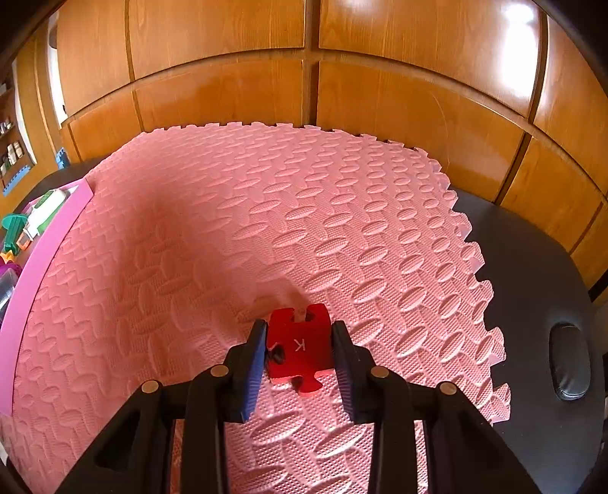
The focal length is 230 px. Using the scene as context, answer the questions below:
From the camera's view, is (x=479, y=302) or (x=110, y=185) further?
(x=110, y=185)

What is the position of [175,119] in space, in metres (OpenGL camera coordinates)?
(-0.257, 0.267, -0.376)

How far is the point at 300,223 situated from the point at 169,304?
0.116m

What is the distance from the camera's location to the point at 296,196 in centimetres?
21.4

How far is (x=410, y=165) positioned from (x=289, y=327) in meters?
0.277

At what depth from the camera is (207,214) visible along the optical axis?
19.2cm

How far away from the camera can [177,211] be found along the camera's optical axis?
0.640 feet

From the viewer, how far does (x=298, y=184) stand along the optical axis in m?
0.228

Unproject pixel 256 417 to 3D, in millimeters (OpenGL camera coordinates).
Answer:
(-24, -84, -92)

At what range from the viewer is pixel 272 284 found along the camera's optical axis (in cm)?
14.8

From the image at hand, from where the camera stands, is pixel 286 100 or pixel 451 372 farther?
pixel 286 100

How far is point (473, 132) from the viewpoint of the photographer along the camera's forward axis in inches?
11.06

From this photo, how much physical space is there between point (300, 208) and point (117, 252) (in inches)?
6.66

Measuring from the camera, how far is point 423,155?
319mm

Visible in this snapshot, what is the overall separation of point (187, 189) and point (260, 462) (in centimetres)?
24.1

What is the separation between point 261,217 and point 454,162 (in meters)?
0.355

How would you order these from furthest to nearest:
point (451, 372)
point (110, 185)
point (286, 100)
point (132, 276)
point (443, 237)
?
point (286, 100) → point (110, 185) → point (443, 237) → point (132, 276) → point (451, 372)

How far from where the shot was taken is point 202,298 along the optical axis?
0.137m

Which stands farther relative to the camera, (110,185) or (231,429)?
(110,185)

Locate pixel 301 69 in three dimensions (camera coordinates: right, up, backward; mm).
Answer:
(-2, 278, -288)

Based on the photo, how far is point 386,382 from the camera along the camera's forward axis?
0.068m

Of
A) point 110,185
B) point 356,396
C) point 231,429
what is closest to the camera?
point 356,396

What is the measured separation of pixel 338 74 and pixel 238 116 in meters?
0.189
